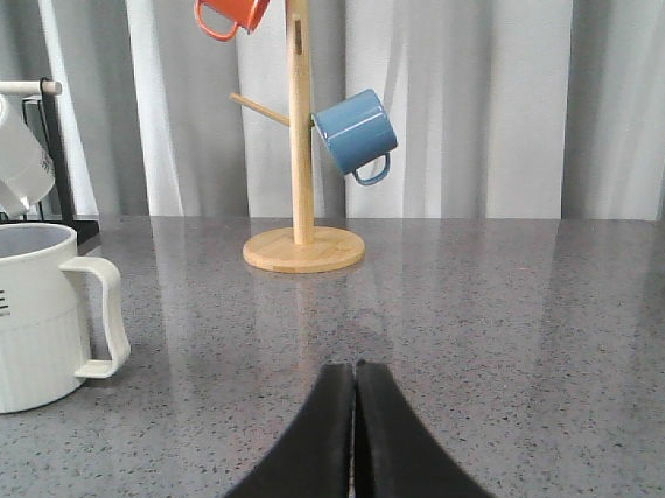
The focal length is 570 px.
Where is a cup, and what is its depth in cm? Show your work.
Location: (37, 360)
Endpoints: (55, 399), (56, 224)
Size in the image = √((56 - 55)² + (399 - 224)²) = 175 px
Real size ≈ 11.1 cm
Depth = focal length · real size / size in the image = 570 · 11.1 / 175 = 36.2 cm
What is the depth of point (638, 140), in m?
0.71
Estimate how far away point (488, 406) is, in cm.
35.1
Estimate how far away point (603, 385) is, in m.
0.37
